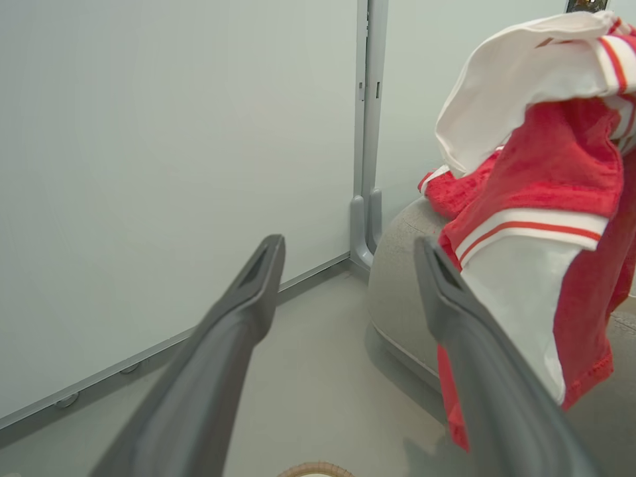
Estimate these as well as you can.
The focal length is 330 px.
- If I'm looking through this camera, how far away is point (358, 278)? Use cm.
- 88.8 cm
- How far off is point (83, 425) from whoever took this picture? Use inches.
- 22.5 in
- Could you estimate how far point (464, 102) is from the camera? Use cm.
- 17.1 cm
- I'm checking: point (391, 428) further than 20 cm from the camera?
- Yes
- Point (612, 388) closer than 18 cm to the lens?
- No
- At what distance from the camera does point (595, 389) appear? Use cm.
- 32.0 cm
